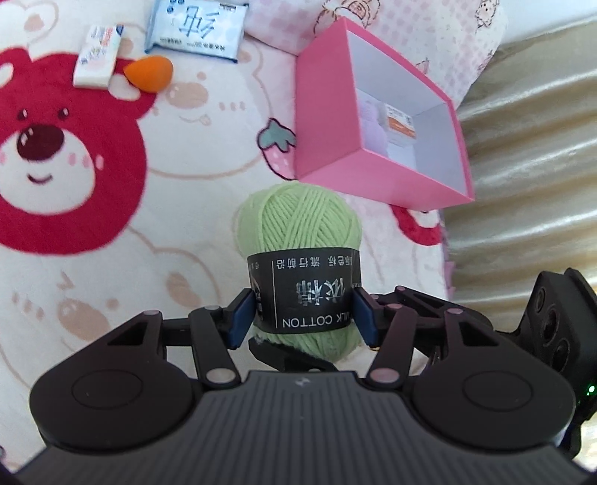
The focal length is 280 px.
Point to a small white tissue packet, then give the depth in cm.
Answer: column 97, row 56, 17.7 cm
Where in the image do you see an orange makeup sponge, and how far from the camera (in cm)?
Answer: column 149, row 71, 20.9 cm
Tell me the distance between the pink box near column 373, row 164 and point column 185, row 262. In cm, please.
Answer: 20.3 cm
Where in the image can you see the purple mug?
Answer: I can't see the purple mug here.
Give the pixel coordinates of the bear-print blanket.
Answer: column 111, row 223
